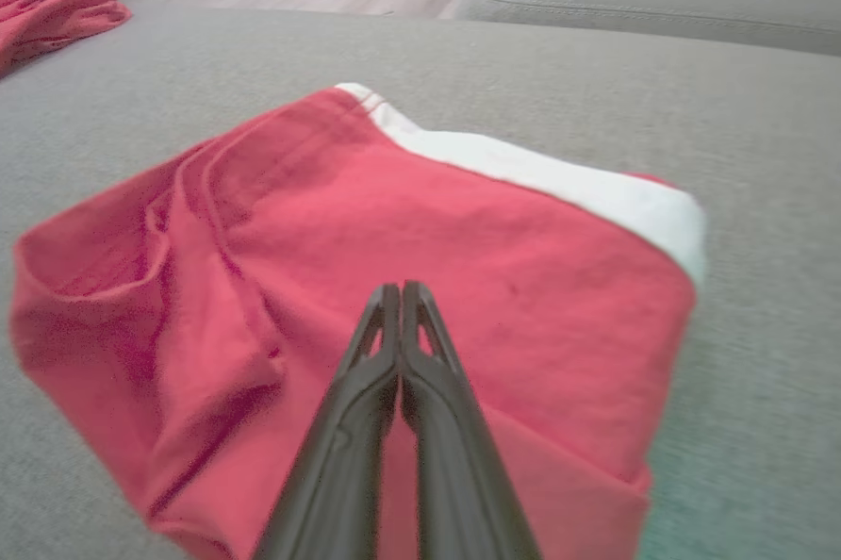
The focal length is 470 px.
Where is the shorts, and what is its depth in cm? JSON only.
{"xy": [280, 252], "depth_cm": 14.1}
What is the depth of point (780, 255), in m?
0.168
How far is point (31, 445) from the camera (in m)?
0.162
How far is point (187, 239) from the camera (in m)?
0.134
